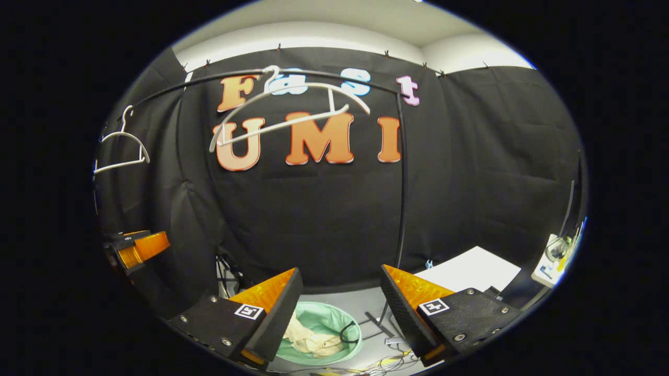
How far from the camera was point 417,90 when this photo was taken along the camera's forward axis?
0.939 metres

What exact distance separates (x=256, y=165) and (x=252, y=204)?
0.830 feet

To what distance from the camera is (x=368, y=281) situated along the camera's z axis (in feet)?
3.948

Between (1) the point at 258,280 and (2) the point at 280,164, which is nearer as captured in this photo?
(2) the point at 280,164

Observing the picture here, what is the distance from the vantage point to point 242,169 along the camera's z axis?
0.831 meters

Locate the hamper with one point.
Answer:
[327, 318]

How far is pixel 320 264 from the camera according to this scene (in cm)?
105.9

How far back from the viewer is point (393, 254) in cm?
116.7

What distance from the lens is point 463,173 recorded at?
101.2 cm

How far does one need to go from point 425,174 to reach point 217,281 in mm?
1704

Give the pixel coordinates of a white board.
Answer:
(470,271)

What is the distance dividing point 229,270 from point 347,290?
0.977 meters

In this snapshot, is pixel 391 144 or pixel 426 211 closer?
pixel 391 144

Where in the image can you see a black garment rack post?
(404, 183)

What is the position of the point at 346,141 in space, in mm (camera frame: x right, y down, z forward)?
(63, -328, 917)

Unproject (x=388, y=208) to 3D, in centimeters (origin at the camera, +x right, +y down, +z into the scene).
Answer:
(34.9, 12.4, 105.9)

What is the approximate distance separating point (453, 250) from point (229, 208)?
1.974 metres

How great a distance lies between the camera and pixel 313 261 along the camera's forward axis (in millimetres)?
1042

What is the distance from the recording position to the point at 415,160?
104.0 centimetres

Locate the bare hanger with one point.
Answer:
(287,112)

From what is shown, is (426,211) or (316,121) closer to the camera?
(316,121)
